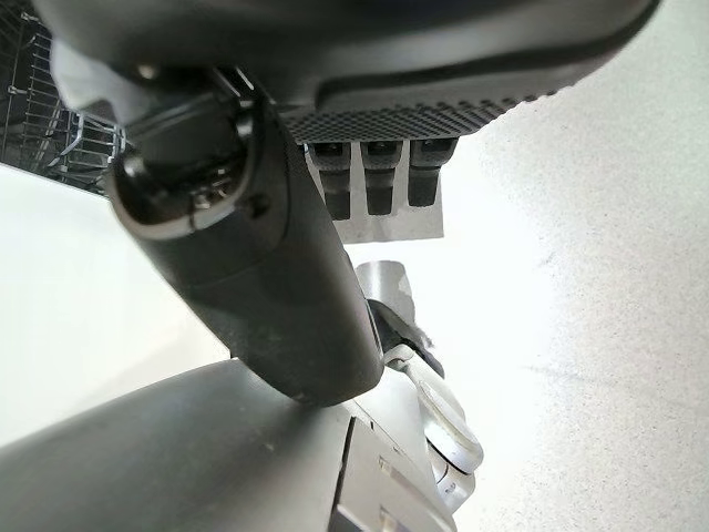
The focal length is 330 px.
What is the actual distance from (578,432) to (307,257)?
605 mm

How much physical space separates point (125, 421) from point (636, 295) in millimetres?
651

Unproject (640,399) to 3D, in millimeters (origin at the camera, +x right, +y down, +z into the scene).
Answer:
(421, 180, 490)

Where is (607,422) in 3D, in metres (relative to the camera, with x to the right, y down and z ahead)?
(0.374, 0.216, 0.494)

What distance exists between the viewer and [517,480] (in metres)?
0.507

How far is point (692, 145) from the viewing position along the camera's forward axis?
1.721 ft

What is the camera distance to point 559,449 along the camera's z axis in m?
0.502

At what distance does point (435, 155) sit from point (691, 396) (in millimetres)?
613

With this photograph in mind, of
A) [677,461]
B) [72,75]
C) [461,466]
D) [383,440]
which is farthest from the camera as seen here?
[677,461]

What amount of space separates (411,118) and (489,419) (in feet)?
1.836

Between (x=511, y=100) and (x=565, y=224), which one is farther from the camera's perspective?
(x=565, y=224)

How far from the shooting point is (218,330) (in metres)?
0.065

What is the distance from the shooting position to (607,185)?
0.540 metres

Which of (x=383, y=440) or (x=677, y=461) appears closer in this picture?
(x=383, y=440)

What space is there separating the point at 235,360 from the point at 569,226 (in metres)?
0.596

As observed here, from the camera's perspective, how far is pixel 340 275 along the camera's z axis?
0.240 feet

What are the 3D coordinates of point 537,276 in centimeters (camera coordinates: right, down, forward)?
(29.6, -0.1, 54.0)

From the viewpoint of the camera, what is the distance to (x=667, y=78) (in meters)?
0.549

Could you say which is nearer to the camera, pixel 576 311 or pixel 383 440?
pixel 383 440

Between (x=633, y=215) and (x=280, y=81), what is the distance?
2.159 ft

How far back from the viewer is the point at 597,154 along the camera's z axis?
55.1 centimetres

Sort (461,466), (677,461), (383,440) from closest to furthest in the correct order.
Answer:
1. (383,440)
2. (461,466)
3. (677,461)

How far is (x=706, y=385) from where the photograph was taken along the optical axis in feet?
1.563
